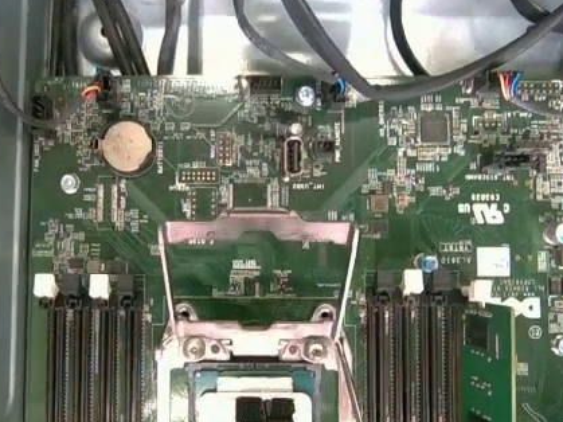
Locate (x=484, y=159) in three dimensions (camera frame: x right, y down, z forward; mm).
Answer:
(81, -21, 220)

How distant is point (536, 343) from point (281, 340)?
10.1 cm

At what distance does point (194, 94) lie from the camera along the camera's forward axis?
21.4 centimetres

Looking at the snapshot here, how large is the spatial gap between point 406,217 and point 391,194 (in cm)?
1.1

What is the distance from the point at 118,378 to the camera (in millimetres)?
202

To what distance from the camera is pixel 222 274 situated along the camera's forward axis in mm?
209

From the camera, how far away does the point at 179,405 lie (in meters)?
0.203

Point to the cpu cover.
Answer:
[258, 221]

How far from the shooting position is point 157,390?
20.3cm

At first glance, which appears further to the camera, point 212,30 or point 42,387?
point 212,30

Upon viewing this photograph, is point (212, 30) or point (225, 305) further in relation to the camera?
point (212, 30)

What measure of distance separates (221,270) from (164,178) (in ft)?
0.142

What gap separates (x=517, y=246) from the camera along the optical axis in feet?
0.717

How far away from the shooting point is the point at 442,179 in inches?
8.60

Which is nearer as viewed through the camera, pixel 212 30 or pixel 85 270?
pixel 85 270

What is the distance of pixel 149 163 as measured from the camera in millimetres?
208

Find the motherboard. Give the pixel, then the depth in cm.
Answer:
(479, 155), 22.0 cm

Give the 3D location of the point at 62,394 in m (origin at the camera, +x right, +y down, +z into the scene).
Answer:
(-0.084, 0.071, 0.197)

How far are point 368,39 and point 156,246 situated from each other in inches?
4.99

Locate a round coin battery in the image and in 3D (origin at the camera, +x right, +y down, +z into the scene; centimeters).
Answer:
[125,144], at (-6.1, -2.6, 20.5)
